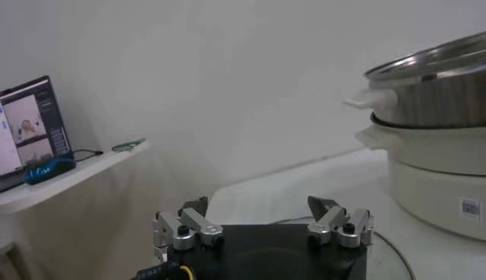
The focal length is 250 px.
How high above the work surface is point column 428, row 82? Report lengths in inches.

7.9

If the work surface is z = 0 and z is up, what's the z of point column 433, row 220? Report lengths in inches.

0.7

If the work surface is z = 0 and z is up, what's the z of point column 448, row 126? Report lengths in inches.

5.9

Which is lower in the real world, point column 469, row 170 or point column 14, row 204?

point column 469, row 170

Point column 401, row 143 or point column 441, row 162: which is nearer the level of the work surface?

point column 441, row 162

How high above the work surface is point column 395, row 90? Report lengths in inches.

7.8

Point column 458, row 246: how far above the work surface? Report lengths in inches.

0.0

